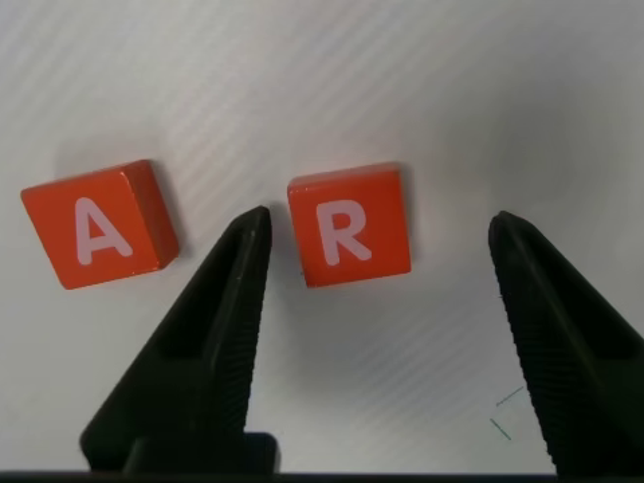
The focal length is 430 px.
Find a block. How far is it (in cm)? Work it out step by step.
Location: (98, 213)
Edges: (87, 173), (114, 278)
Span in pixels = sqrt((114 - 87)^2 + (278 - 173)^2) = 108 px
True span ≈ 2.9 cm
Depth = focal length * true span / span in pixels = 430 * 2.9 / 108 = 11.5 cm
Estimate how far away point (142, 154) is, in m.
0.124
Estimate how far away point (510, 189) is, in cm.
12.8
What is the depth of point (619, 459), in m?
0.066
